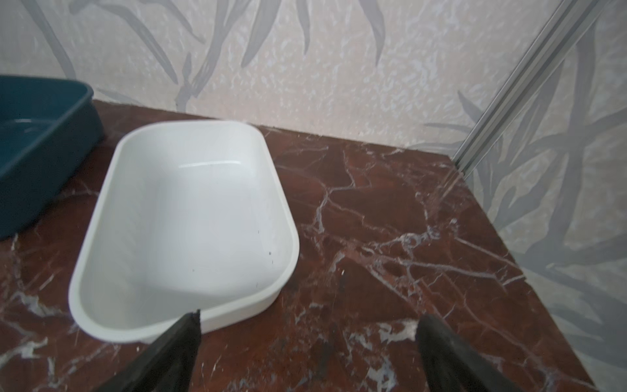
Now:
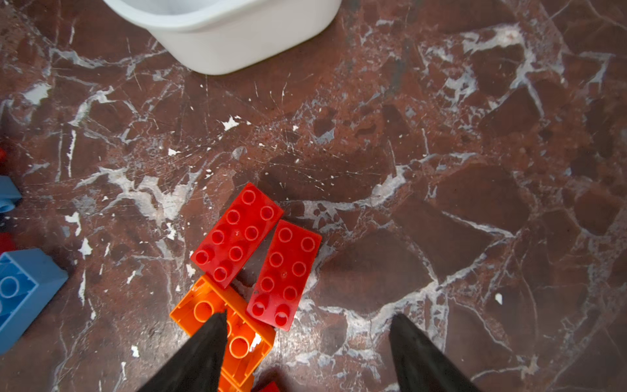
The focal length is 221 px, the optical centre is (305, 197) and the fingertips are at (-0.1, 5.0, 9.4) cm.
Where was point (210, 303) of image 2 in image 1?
out of view
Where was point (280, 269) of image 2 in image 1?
out of view
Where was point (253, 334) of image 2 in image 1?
out of view
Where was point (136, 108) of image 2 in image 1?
[56, 369]
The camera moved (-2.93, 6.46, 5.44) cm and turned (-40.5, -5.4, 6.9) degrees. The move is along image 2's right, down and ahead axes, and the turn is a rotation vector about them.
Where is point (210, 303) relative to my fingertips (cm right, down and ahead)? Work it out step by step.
In image 1: out of view, so can't triangulate
Estimated depth ≈ 14.6 cm
Right of the camera ≈ -6.3 cm
Down from the camera ≈ 6.5 cm
Offset = (right, down, depth) - fingertips = (-6.3, 6.5, 14.6) - (-0.1, 5.0, 9.4) = (-6.2, 1.5, 5.2) cm
Is that point where the fingertips would close? no
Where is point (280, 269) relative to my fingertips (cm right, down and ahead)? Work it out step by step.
In image 1: out of view, so can't triangulate
Estimated depth ≈ 14.9 cm
Right of the camera ≈ -1.6 cm
Down from the camera ≈ 4.5 cm
Offset = (right, down, depth) - fingertips = (-1.6, 4.5, 14.9) - (-0.1, 5.0, 9.4) = (-1.5, -0.5, 5.5) cm
Is that point where the fingertips would close? no
